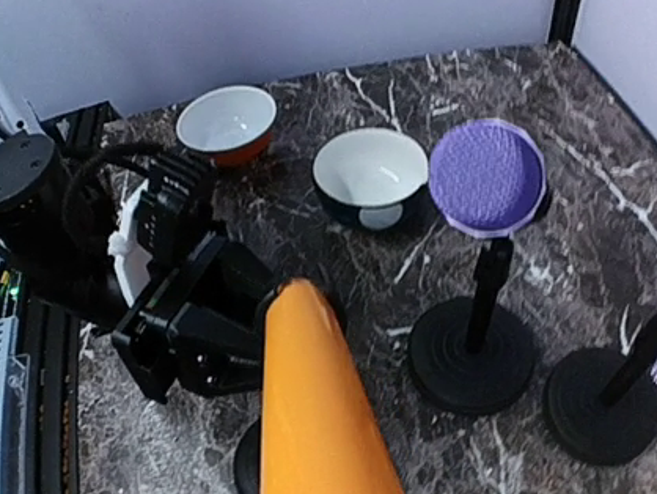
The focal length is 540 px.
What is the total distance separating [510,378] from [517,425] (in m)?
0.041

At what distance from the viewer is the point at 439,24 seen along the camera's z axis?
30.38 inches

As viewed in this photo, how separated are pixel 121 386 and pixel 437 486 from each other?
11.59 inches

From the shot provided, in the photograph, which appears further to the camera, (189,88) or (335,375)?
(189,88)

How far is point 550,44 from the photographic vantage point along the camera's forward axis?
751 mm

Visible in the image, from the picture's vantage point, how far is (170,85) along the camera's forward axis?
0.760m

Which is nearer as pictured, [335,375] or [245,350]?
[335,375]

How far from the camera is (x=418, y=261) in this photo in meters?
0.520

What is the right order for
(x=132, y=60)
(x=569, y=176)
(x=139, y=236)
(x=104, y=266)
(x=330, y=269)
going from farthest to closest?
(x=132, y=60), (x=569, y=176), (x=330, y=269), (x=104, y=266), (x=139, y=236)

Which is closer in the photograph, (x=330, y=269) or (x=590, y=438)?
(x=590, y=438)

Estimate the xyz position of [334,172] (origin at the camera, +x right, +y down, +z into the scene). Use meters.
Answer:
(0.005, -0.074, 0.535)

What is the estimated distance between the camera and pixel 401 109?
0.669m

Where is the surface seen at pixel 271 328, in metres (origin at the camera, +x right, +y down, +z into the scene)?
(-0.023, 0.033, 0.217)

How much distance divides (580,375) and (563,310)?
0.076 metres

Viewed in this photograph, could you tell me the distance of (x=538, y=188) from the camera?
0.670 ft

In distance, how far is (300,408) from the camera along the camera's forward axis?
140 millimetres

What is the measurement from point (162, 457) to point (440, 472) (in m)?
0.233

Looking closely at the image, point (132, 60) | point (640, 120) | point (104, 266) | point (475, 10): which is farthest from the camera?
point (475, 10)

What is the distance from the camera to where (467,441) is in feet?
1.335

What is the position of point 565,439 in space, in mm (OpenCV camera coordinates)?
(189, 154, 385)

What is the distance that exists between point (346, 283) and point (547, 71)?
460 millimetres

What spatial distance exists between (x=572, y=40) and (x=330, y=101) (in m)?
0.434

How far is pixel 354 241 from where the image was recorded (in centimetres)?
54.2
